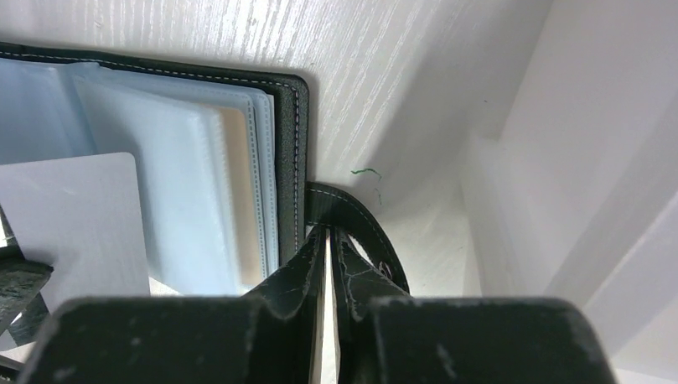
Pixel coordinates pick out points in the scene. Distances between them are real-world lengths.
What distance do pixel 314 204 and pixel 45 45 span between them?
11.1 cm

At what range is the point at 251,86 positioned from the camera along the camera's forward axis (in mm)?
117

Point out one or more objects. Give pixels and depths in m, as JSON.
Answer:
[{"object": "pale grey credit card", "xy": [69, 215], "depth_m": 0.113}]

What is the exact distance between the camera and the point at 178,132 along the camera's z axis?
115mm

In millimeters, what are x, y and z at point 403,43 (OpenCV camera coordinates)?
(19, -43, 105)

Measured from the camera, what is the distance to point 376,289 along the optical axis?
0.272 ft

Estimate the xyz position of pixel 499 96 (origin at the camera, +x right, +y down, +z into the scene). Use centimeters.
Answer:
(4.8, -2.9, 10.9)

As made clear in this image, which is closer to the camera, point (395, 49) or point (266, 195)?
point (395, 49)

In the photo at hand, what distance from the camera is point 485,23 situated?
3.89 inches

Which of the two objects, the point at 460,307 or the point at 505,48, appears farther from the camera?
the point at 505,48

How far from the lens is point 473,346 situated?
32 mm

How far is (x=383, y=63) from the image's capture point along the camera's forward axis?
10.9cm

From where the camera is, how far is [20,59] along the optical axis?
0.12m

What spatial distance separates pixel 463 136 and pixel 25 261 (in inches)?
5.83

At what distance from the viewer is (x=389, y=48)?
4.20 inches

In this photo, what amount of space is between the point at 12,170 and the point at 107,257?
0.04 metres

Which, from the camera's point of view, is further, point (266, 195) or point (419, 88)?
point (266, 195)

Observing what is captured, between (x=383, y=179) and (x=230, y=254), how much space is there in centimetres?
6.6
